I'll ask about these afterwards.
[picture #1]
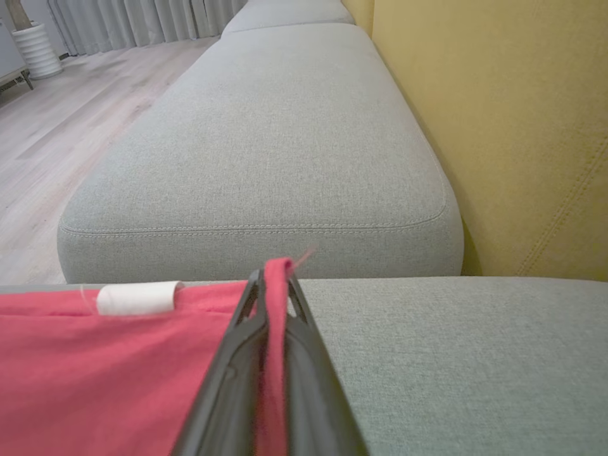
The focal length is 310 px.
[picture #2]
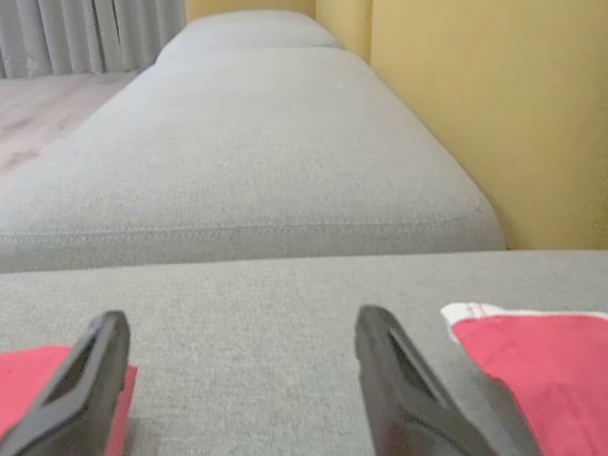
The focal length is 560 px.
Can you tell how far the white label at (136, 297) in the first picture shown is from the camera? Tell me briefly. Around 17.3 centimeters.
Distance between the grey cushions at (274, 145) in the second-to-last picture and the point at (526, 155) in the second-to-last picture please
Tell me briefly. Around 28.9 centimeters.
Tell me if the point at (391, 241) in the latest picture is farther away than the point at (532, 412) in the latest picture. yes
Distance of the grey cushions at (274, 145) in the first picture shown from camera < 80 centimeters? yes
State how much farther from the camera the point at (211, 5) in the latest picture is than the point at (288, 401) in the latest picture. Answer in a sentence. The point at (211, 5) in the latest picture sits 239.0 centimeters further back.
